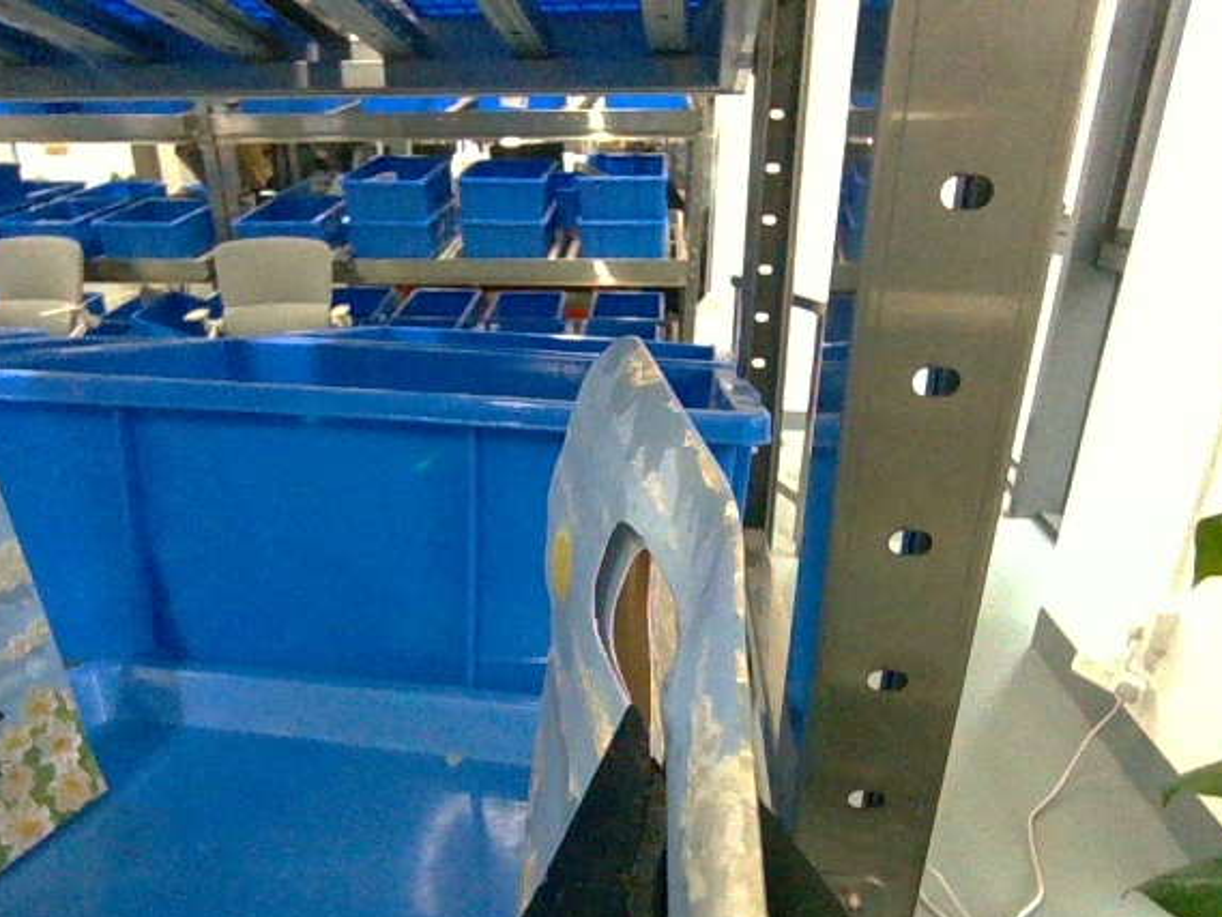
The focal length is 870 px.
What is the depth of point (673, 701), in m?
0.084
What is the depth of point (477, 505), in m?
0.427
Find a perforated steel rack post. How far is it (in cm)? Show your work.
Position in the image: (950, 430)
Endpoints: (838, 457), (1003, 483)
Apparent size = √((1003 − 838)² + (483 − 457)²) = 167 px
Physical size ≈ 4.9 cm
Depth = focal length × physical size ÷ apparent size = 870 × 4.9 ÷ 167 = 25.5 cm
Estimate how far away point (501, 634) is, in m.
0.444
